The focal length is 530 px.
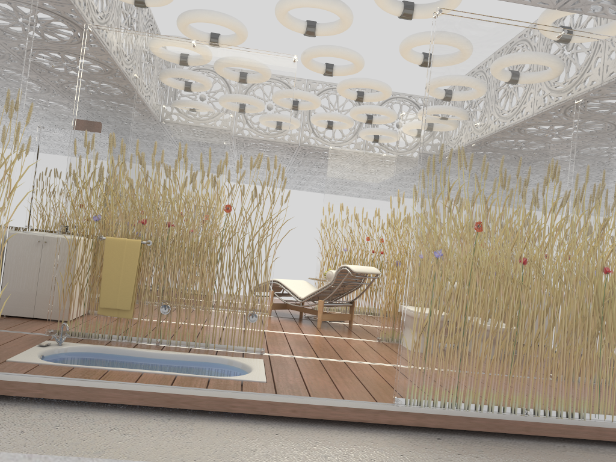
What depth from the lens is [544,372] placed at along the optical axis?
11.6 feet

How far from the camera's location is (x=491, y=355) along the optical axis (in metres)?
3.48

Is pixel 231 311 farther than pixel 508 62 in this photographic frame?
Yes

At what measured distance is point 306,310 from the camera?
7068mm

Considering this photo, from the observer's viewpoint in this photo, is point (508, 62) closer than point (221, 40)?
Yes

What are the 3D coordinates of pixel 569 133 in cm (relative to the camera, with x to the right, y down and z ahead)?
(176, -66, 358)

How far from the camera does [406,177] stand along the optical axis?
6.03 metres

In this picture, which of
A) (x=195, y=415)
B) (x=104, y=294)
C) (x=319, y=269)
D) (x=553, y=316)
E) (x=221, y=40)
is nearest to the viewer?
(x=195, y=415)

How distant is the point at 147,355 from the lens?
4.18 m

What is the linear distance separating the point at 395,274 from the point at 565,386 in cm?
261

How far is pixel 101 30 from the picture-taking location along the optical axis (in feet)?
14.7

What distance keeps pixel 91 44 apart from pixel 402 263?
149 inches

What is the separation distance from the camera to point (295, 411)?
335 cm

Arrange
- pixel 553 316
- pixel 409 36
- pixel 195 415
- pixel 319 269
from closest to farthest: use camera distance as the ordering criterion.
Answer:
pixel 195 415
pixel 553 316
pixel 409 36
pixel 319 269

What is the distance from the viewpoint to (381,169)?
8553 mm

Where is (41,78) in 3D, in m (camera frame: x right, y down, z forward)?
(-2.80, -1.60, 5.60)

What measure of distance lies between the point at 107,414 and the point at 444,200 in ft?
8.07

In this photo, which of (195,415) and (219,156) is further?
(219,156)

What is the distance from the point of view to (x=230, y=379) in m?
3.62

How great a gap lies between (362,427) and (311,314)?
4.31 metres

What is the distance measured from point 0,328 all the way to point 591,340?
4540mm

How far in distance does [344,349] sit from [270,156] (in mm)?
2031

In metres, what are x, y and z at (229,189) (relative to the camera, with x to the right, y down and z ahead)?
(-0.67, -0.35, 4.56)
